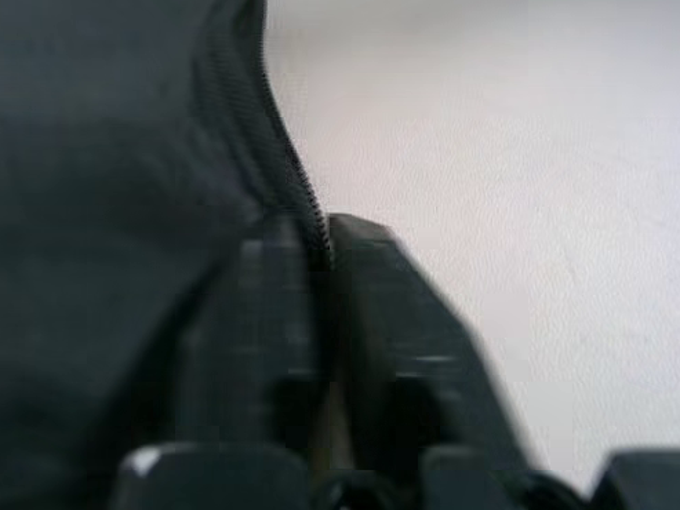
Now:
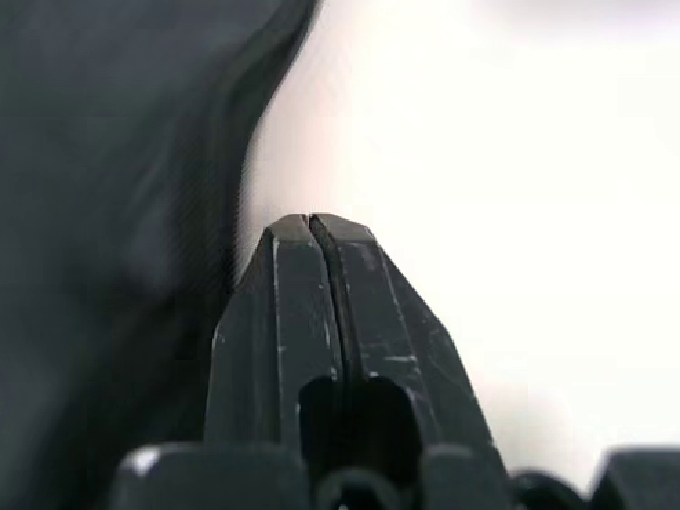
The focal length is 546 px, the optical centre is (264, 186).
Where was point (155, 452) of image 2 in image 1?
on the gripper
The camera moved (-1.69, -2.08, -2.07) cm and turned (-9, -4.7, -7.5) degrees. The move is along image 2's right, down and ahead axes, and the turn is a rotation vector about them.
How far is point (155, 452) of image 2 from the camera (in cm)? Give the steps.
Match in image 1: it moves with the camera, so can't triangulate
Estimated depth ≈ 5.2 cm
